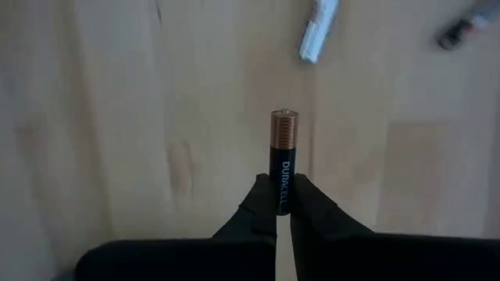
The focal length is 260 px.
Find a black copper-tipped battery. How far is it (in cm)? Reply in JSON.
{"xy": [283, 117], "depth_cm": 8.7}
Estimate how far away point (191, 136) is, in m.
0.157
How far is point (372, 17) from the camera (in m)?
0.140
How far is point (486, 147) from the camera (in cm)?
16.2
